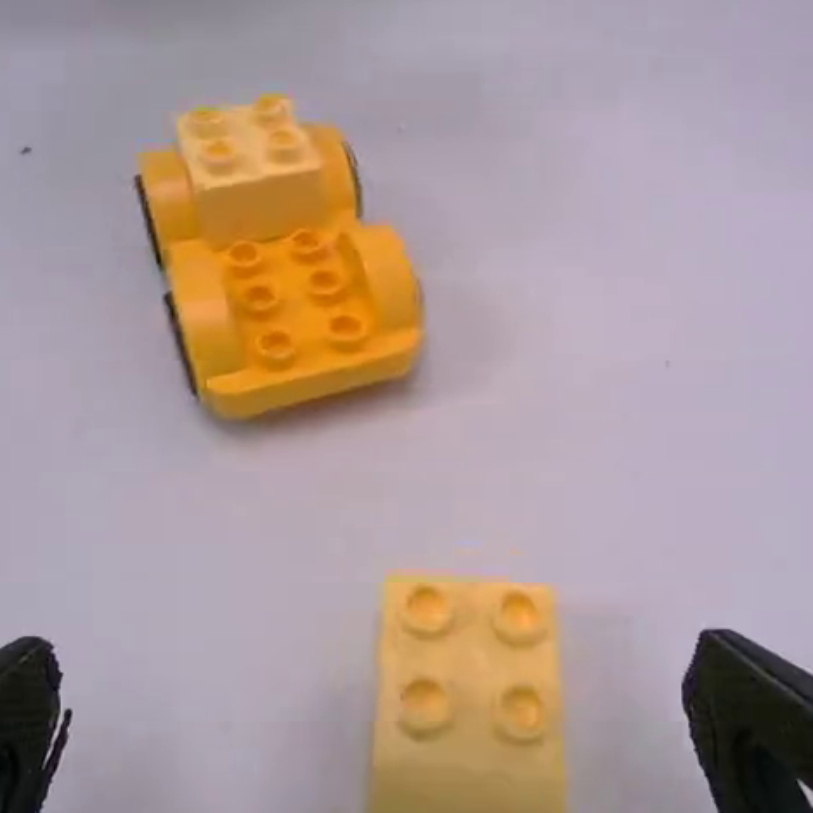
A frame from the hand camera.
Prompt: distance camera the car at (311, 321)
Use centimeters. Reply in plain English.
Response: I'd estimate 16.5 cm.

Prompt: Is the car on the gripper's line, within 5 cm?
Response: Yes

Prompt: Estimate the vertical offset, in the gripper's frame, from the end-effector axis to the yellow block at (248, 169). Use centimeters. Reply in plain English.
Response: 5.6 cm up relative to the gripper axis.

Prompt: left shift needed to align gripper with the yellow block at (248, 169)?
Response: Yes

Prompt: How much lateral travel brings the tool tip in line with the four-stud block at (470, 728) (centimeters)? Reply in plain English.
Response: That's 1.5 cm right.

